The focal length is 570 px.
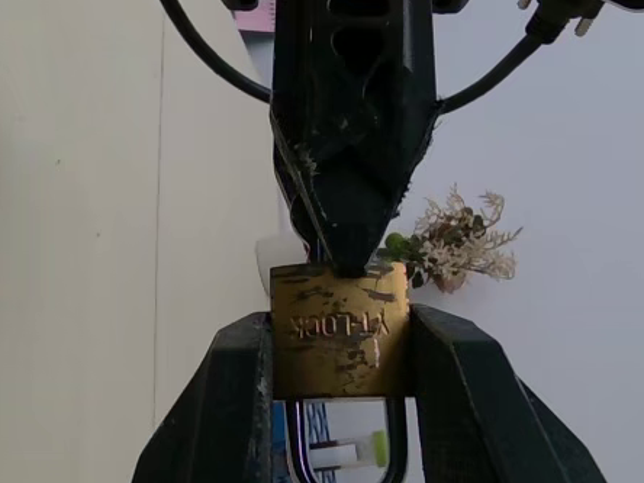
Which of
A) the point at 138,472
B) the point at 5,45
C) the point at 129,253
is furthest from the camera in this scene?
the point at 129,253

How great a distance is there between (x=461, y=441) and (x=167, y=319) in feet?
1.147

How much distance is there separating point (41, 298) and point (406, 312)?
0.701 ft

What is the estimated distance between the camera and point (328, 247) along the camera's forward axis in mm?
102

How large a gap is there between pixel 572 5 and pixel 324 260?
0.388ft

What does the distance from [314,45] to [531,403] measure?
0.217 feet

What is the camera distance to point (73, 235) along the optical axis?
294 mm

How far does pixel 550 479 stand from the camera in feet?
0.202

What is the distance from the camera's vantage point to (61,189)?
0.960ft

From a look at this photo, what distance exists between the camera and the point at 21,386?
0.747ft

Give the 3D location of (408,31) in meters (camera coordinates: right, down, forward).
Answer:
(0.014, -0.035, 0.099)

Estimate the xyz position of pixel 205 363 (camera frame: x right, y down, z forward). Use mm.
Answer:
(-16, 17, 78)

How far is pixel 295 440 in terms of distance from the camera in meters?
0.098

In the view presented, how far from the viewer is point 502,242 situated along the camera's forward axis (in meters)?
0.708

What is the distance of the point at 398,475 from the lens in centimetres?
9.5

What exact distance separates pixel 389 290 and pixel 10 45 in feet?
0.867

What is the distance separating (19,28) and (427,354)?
0.290m

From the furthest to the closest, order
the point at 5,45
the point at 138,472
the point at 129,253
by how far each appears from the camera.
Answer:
1. the point at 129,253
2. the point at 5,45
3. the point at 138,472

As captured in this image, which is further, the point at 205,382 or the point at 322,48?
the point at 322,48

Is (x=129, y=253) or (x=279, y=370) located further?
(x=129, y=253)

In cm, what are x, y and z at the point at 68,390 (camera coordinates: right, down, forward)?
(-12.1, 7.2, 26.1)

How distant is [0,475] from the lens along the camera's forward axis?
204 millimetres

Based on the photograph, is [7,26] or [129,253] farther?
[129,253]
